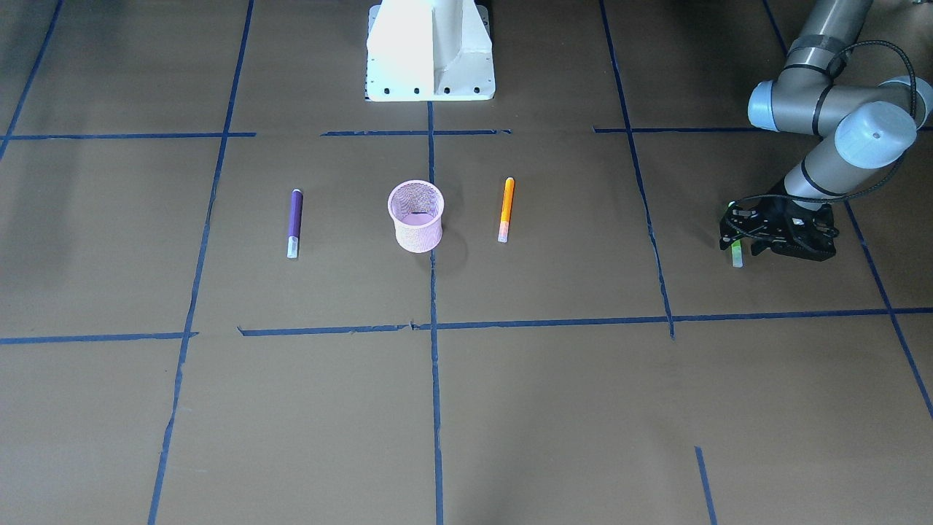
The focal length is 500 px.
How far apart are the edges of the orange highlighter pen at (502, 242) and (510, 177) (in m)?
0.131
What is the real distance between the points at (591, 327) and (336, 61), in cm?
75.4
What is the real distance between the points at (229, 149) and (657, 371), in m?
0.870
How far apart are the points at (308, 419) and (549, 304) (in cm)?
42.8
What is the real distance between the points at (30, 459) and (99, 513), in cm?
13.7
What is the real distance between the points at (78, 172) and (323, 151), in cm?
44.4
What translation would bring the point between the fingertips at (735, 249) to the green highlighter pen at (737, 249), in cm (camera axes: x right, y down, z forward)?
0.6, 0.0, 0.6
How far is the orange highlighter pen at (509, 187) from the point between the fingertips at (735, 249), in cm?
42.6
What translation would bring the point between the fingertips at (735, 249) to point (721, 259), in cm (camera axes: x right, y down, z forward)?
-2.3, 1.7, 0.3
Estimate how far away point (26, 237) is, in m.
0.866
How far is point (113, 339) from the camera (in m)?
0.805
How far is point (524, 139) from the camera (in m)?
1.006
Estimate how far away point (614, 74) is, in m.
1.080
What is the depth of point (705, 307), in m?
0.874
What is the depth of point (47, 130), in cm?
95.9
